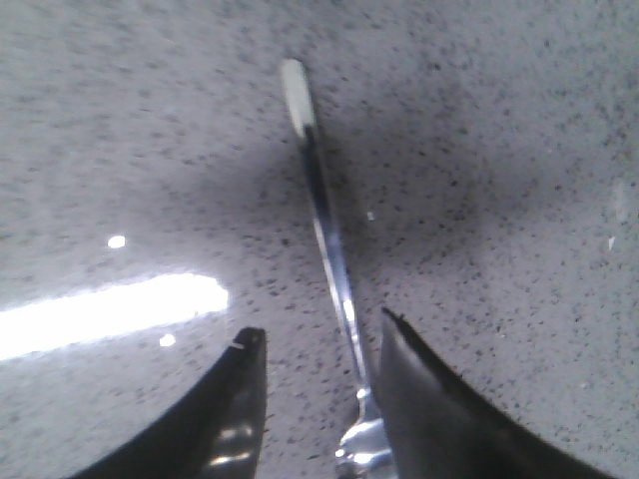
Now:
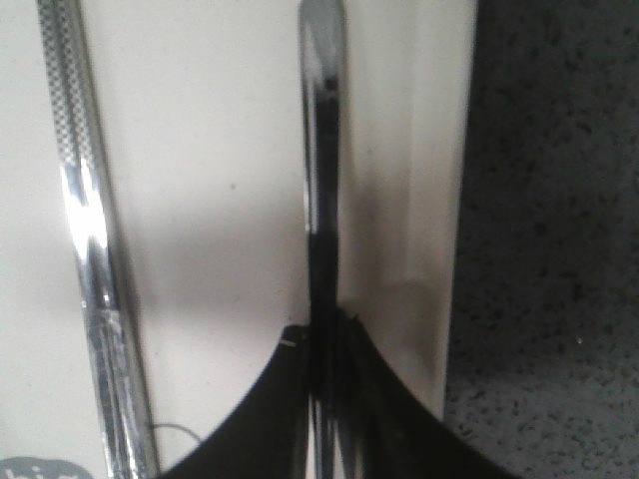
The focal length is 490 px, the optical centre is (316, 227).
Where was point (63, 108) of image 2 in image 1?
out of view
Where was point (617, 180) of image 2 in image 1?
out of view
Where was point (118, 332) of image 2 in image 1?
out of view
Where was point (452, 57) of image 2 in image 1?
out of view
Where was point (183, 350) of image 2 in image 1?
out of view
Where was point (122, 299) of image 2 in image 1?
out of view
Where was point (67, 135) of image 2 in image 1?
out of view
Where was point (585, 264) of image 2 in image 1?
out of view
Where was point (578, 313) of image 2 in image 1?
out of view
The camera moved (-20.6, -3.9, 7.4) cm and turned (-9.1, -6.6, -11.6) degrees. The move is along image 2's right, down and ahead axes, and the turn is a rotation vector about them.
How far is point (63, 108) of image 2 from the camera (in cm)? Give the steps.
In image 1: out of view, so can't triangulate
Depth by eye ≈ 11.0 cm
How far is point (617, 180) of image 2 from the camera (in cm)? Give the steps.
In image 1: out of view, so can't triangulate
Depth by eye ≈ 11.4 cm
